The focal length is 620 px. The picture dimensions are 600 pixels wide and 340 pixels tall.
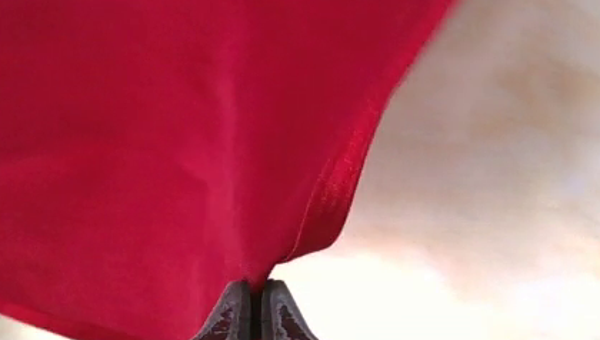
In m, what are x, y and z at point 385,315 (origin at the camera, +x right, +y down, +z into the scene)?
(0.042, 0.073, 0.307)

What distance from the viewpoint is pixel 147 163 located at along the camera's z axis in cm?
29.7

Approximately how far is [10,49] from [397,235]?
0.23m

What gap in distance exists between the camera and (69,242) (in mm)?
324

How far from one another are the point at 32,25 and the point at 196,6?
10.4 centimetres

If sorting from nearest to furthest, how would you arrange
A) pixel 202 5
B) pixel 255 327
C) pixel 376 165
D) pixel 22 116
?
pixel 255 327
pixel 202 5
pixel 376 165
pixel 22 116

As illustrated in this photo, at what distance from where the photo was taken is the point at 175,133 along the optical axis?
28.6 centimetres

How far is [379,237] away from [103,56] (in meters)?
0.16

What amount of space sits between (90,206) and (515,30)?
22.1cm

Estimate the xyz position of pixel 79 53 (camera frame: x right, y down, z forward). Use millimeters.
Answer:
(-112, -58, 310)

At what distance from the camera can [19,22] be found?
1.060ft

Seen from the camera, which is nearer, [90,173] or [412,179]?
[412,179]

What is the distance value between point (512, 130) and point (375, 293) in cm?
10.4

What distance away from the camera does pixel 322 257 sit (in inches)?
12.91

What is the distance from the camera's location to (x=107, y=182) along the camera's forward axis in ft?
1.03

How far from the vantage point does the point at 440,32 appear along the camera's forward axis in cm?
28.1

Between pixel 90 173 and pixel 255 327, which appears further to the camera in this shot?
pixel 90 173

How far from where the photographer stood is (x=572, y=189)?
0.25 m

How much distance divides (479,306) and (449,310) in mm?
15

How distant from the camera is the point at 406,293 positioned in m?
0.30

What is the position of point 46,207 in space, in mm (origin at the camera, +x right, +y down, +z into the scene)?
(-137, 21, 327)

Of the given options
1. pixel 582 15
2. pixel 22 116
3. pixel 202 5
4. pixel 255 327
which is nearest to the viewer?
pixel 255 327

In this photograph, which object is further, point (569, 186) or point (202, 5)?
point (202, 5)
